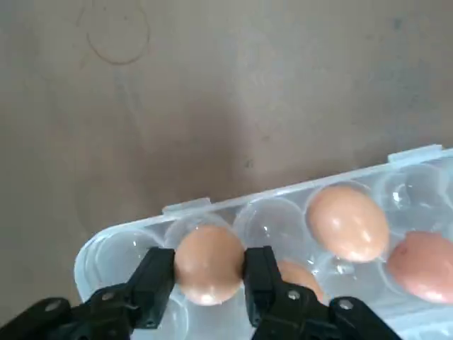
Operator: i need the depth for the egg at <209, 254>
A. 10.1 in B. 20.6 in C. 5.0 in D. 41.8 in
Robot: C
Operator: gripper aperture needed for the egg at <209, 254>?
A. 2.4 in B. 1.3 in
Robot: B
